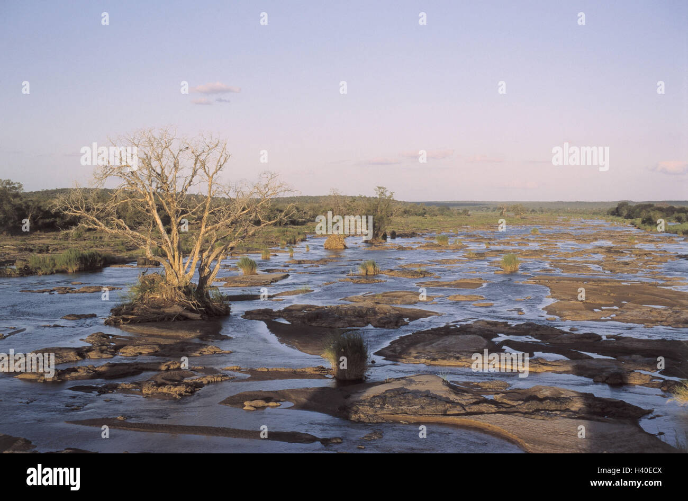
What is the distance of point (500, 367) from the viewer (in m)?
12.0

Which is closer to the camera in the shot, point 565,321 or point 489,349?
point 489,349

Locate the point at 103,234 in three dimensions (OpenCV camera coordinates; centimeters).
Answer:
(-1950, -127, 4775)

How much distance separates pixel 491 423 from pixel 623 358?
17.7 feet

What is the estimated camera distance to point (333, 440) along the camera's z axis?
813 centimetres

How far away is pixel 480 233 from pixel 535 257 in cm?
3061

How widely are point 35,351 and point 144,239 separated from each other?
16.9 feet

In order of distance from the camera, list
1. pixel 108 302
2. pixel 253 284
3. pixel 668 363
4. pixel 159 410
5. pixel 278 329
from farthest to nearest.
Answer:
pixel 253 284 > pixel 108 302 > pixel 278 329 > pixel 668 363 > pixel 159 410

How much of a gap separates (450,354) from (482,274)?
16797 mm

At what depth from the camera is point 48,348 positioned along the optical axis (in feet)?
41.8

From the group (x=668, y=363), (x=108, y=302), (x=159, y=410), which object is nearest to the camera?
(x=159, y=410)

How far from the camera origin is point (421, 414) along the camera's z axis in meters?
9.16

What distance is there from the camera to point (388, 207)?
174ft

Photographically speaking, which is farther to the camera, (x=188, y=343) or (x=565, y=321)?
(x=565, y=321)

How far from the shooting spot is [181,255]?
17.6 m

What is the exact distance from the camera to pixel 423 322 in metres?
16.9

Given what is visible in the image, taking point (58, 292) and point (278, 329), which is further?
point (58, 292)

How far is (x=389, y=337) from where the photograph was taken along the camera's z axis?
15172 mm

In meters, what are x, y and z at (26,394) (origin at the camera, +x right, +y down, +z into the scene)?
(-5.49, 2.49, 10.16)

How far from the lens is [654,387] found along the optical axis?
10.6m

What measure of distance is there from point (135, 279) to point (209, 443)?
1929 centimetres

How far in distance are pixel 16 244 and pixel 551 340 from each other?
35.6 m

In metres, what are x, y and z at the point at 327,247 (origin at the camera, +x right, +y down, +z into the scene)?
(-1.25, -0.26, 44.22)
